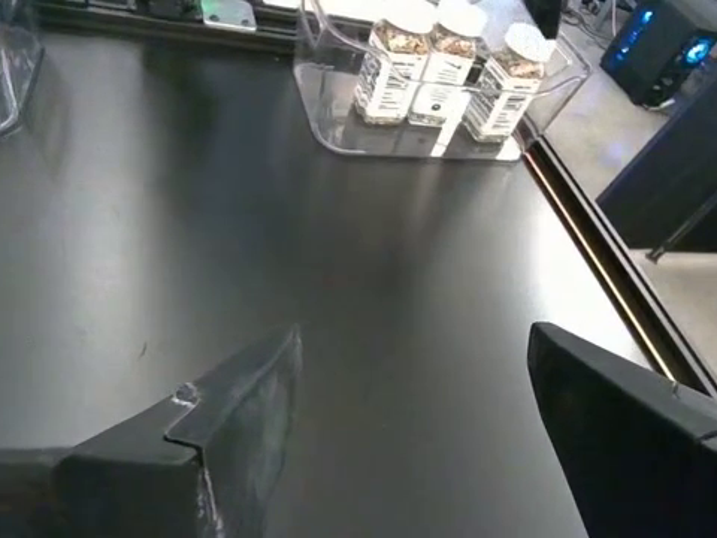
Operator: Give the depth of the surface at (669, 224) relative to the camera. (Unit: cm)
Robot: roughly 171.7 centimetres
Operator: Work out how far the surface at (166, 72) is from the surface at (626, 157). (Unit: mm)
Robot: roughly 2487 millimetres
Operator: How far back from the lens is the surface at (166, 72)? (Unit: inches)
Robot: roughly 17.4 inches
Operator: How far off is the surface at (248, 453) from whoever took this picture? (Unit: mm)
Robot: roughly 74 millimetres
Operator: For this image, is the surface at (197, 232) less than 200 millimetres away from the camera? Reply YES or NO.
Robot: NO
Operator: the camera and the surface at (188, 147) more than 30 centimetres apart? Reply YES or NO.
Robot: YES
